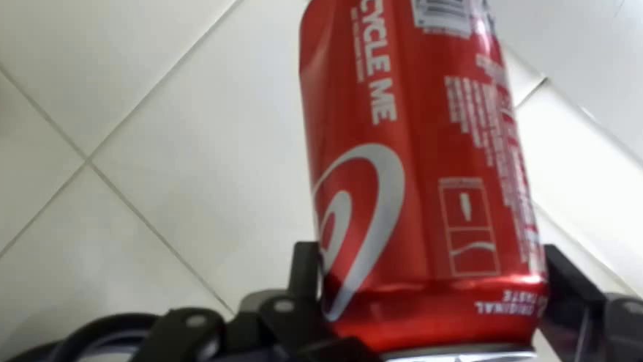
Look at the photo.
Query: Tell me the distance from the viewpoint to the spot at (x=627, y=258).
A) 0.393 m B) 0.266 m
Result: B)
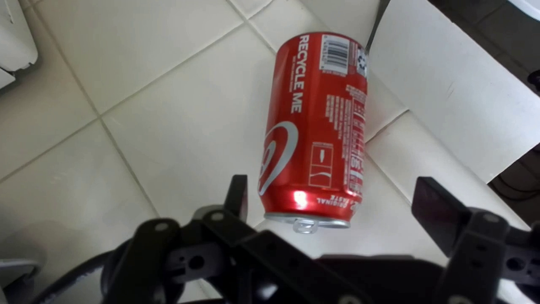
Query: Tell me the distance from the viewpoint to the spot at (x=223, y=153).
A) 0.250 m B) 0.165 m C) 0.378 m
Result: A)
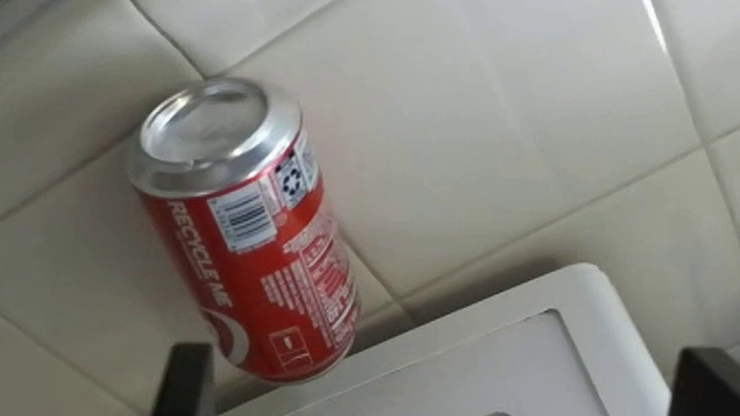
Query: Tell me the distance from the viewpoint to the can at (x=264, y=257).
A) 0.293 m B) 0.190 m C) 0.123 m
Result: A)
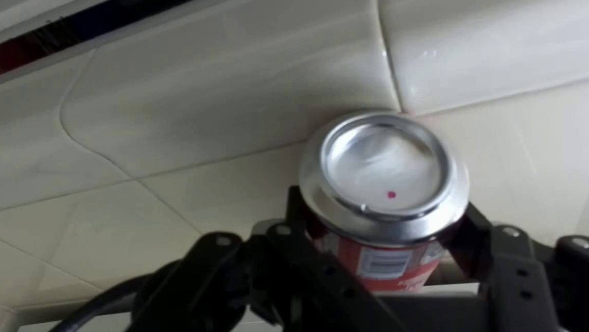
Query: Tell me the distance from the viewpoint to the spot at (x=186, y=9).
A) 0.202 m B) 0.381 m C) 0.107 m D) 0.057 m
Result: A)
